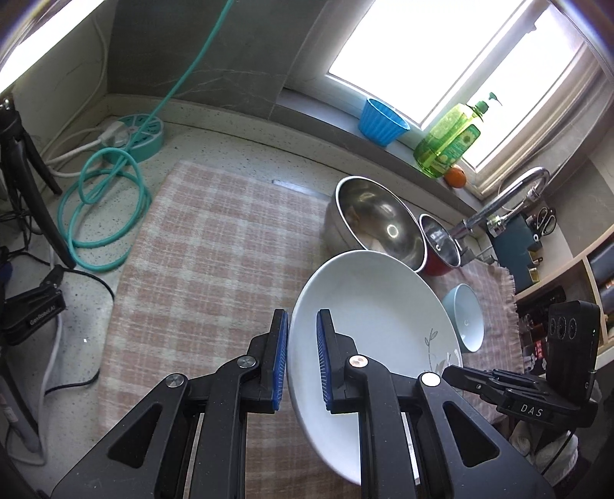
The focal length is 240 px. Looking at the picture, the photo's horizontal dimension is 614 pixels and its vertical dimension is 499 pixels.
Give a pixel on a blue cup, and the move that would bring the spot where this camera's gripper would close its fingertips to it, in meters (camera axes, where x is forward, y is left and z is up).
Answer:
(381, 121), offset (0.261, -0.155, 0.297)

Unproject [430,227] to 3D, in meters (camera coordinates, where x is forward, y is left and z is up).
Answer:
(0.384, -0.233, 0.051)

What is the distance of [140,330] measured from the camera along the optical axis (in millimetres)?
167

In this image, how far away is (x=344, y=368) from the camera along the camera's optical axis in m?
0.077

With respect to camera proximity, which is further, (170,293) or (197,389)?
(170,293)

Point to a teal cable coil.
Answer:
(104, 206)

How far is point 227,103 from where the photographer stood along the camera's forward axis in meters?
0.347

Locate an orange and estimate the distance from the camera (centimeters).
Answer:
[455, 177], 52.0 centimeters

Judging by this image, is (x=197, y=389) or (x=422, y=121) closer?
(x=197, y=389)

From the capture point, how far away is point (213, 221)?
25.3 centimetres

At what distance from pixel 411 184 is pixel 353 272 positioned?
0.441m

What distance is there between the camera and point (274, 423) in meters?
0.177

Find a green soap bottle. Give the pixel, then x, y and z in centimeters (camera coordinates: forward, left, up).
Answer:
[449,142], at (41.6, -33.6, 25.5)

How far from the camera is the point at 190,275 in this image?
21.3cm

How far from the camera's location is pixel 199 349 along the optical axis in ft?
0.609

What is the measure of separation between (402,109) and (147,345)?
2.250 ft

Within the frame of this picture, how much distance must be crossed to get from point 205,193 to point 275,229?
9.9cm

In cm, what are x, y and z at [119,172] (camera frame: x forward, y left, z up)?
(25.1, 26.7, 12.0)

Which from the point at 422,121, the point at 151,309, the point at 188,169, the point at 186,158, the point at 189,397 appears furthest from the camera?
the point at 422,121

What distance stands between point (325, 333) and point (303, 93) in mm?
514

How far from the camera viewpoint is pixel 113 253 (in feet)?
0.686
